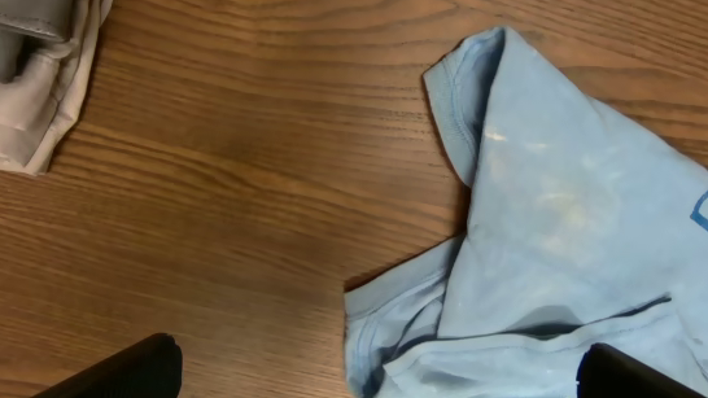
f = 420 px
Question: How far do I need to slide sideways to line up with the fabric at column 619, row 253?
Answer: Right 5.9 in.

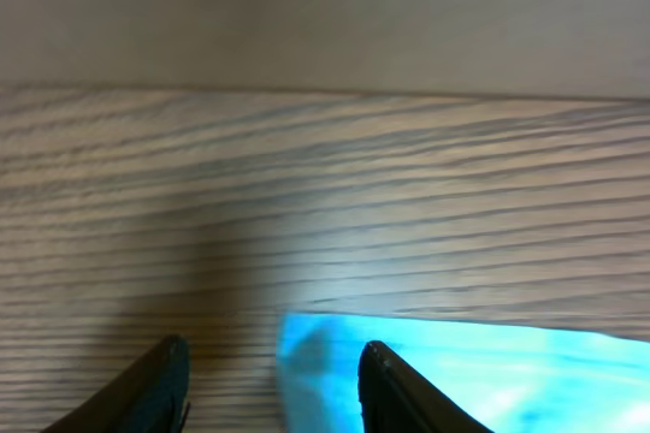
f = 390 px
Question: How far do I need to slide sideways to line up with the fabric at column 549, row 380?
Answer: Right 3.7 in.

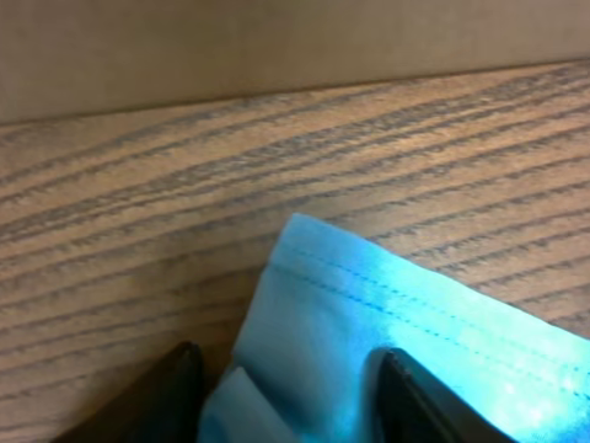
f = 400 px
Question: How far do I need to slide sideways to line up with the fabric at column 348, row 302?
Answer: Right 0.6 in.

